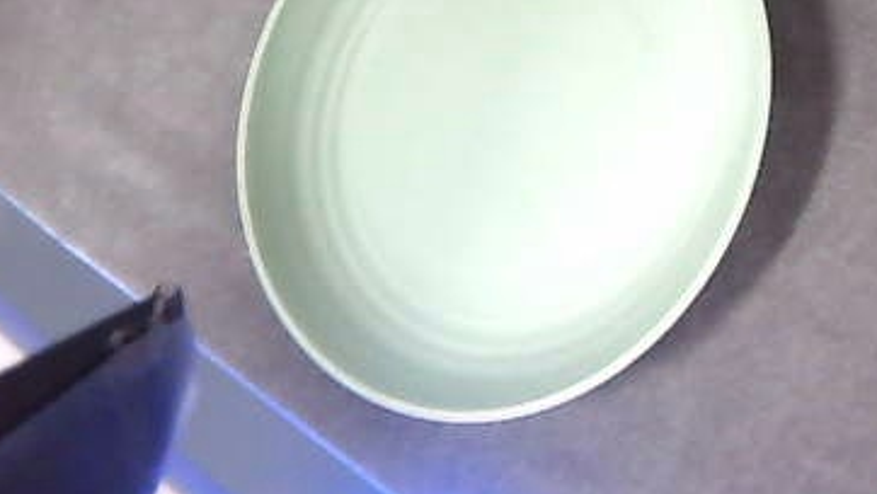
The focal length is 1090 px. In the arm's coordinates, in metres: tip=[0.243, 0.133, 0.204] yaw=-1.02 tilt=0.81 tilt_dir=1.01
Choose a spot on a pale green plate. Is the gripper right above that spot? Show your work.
Pale green plate: pixel (507, 98)
Spot straight below the gripper: (869, 415)
Gap right in the image ≈ -0.112 m
Gap up in the image ≈ 0.105 m
Image right, in the arm's axes = (cos(yaw), sin(yaw)) = (cos(-1.02), sin(-1.02)) = (0.523, -0.852)
Image up, in the arm's axes = (-sin(yaw), cos(yaw)) = (0.852, 0.523)
Move = gap right · image right + gap up · image up = -0.112 · (0.523, -0.852) + 0.105 · (0.852, 0.523) = (0.031, 0.150) m
Target = tip + move = (0.243, 0.133) + (0.031, 0.150) = (0.274, 0.283) m
Distance to move = √(0.031² + 0.150²) = 0.153 m
Lined up (within 0.02 m)? 0.153 ≥ 0.02, so no
